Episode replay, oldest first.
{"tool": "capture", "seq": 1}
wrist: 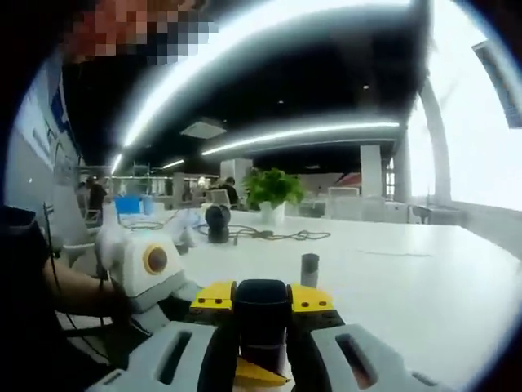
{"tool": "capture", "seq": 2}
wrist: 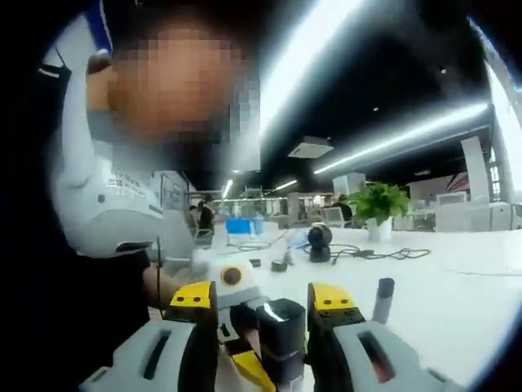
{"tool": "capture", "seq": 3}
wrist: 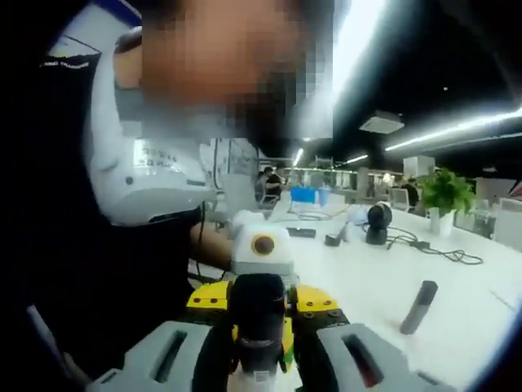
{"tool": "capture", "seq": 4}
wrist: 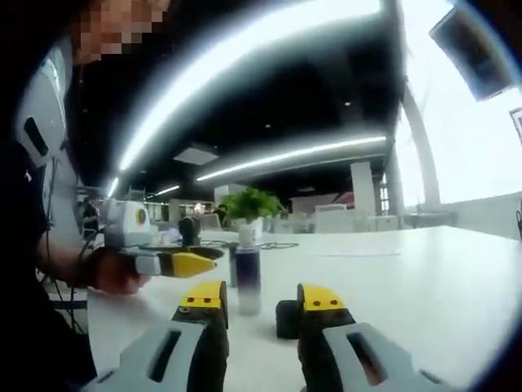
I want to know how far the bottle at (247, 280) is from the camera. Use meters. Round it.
Looks like 0.2 meters.
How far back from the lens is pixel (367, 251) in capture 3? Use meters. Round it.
Maybe 0.5 meters.
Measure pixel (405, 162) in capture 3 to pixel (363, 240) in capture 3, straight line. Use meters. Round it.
That's roughly 4.7 meters.
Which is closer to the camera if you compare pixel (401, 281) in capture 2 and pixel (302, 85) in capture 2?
I'd say pixel (401, 281) in capture 2.
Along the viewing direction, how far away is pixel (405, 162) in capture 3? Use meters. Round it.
3.6 meters, roughly.
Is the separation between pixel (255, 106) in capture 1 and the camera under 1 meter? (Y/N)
N
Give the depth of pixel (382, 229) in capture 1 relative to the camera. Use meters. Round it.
I'd say 0.8 meters.
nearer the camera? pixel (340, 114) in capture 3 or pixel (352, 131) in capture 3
Pixel (340, 114) in capture 3 is closest.
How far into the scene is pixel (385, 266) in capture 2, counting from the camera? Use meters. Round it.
It's 0.4 meters away.
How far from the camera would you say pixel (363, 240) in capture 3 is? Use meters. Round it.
The camera is 0.6 meters from pixel (363, 240) in capture 3.
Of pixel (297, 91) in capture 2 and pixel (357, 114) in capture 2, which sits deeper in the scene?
Pixel (357, 114) in capture 2 lies farther out.
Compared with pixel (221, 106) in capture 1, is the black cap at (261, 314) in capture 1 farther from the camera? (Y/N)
N
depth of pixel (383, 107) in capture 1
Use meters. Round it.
About 2.6 meters.
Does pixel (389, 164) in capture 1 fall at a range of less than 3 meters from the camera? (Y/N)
N
